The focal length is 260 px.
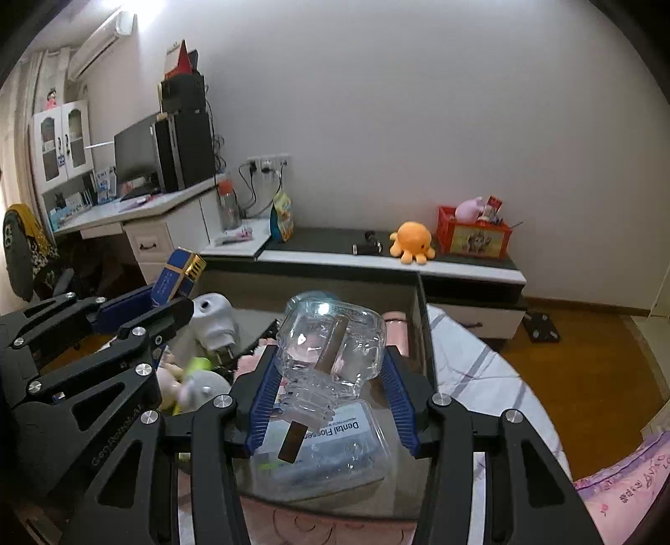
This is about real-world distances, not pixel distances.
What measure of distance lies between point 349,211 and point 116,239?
207.0 centimetres

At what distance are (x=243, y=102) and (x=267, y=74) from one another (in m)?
0.19

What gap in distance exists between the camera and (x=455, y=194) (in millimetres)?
1104

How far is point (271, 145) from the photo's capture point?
3.704ft

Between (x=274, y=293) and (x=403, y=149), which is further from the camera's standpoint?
(x=403, y=149)

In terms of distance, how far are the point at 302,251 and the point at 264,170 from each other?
492 mm

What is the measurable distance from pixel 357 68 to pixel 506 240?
1.03 metres

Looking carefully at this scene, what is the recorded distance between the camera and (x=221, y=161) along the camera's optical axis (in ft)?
3.94

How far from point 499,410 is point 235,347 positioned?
26.3 cm

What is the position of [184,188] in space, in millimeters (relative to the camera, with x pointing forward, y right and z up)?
(982, -663, 449)

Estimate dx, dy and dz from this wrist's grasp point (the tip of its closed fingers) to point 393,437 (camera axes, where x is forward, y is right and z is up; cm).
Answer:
(3.6, 4.7, -7.6)

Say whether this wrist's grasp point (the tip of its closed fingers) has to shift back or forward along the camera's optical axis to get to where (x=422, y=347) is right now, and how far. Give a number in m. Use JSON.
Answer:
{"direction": "forward", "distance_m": 0.068}

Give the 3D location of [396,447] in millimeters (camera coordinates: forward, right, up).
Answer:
(158, 49, -116)

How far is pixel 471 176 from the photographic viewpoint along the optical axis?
1.03 metres

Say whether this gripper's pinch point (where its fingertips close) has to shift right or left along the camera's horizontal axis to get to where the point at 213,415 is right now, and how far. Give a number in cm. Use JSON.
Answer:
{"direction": "left", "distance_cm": 3.7}

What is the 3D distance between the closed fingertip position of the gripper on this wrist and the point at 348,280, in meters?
0.16

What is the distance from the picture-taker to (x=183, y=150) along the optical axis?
90.8cm

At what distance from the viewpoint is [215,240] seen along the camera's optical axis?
3.889 ft

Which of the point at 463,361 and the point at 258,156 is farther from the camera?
the point at 258,156

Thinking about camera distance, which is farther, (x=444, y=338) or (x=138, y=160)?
(x=138, y=160)

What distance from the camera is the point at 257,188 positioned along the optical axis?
4.107ft

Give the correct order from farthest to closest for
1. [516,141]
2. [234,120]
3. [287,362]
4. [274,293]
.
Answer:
[234,120], [516,141], [274,293], [287,362]

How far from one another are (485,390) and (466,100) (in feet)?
4.08

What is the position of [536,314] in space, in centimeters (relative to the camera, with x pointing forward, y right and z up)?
(123.7, 130.4, -17.0)

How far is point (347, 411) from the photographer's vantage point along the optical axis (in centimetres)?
16.1

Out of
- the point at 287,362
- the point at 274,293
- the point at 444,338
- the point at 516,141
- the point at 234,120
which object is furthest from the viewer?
the point at 234,120

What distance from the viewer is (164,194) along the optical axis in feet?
3.25
